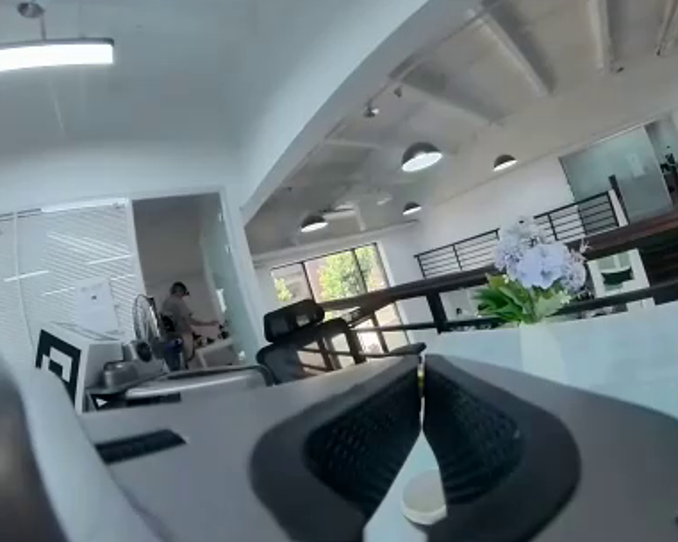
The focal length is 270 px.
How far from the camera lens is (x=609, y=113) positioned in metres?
2.771

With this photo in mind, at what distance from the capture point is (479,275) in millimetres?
1002

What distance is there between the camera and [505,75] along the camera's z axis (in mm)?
3152

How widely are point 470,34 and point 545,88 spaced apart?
2628mm

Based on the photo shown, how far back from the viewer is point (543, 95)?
11.856 ft

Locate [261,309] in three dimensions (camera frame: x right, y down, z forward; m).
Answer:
(-0.791, 0.394, 2.868)

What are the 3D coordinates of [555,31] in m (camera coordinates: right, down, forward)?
(2.899, -3.424, 2.011)

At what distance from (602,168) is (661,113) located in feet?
5.459

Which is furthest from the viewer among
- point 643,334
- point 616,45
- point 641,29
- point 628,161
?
point 628,161

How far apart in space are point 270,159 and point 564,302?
2.343m

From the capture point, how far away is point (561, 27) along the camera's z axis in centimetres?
191.9

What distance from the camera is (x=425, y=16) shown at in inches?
33.10

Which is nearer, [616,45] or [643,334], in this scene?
[643,334]

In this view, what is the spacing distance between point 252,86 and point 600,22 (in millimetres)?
4737

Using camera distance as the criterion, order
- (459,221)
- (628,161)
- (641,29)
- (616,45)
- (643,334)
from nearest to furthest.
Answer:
1. (643,334)
2. (641,29)
3. (616,45)
4. (628,161)
5. (459,221)

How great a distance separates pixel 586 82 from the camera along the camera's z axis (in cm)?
286.3

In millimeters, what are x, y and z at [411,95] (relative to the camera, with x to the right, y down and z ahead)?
(951, -2602, 3342)

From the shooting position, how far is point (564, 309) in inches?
29.59

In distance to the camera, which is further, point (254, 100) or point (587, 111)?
point (587, 111)

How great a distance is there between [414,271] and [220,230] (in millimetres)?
4879

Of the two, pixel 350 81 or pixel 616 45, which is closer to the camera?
pixel 350 81

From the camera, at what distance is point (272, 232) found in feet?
18.220

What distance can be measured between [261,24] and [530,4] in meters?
3.200
